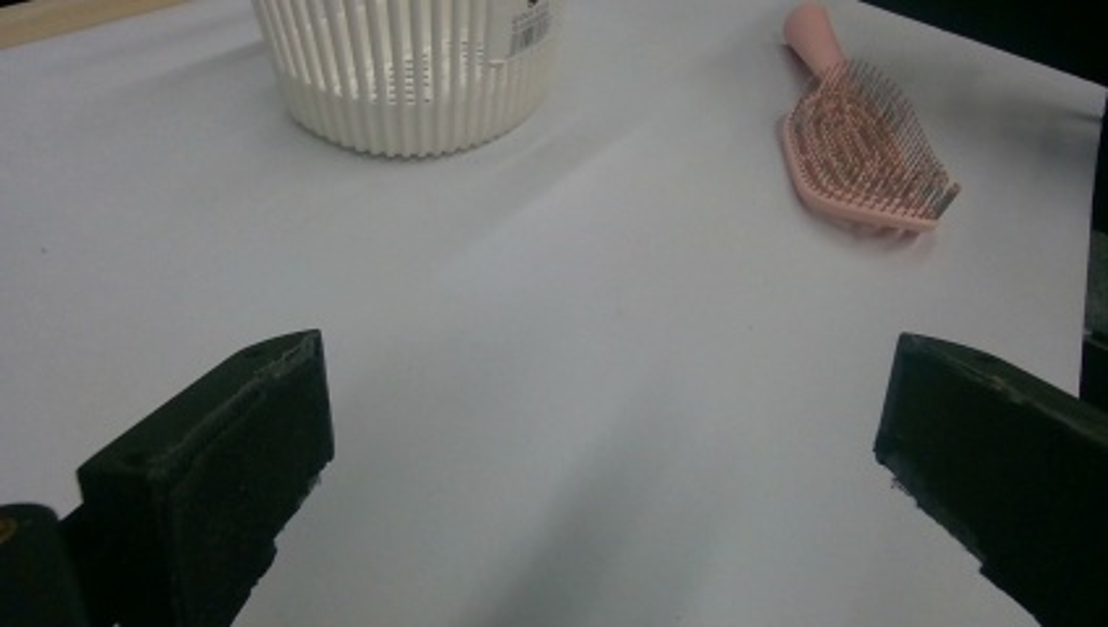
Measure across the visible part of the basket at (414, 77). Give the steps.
Physical span ≈ 12.7 cm
Edges: (278, 78), (547, 78)
Span in the image = 547 − 278 = 269 px
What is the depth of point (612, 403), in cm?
20.5
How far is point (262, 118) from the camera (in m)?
0.279
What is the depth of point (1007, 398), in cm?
6.6
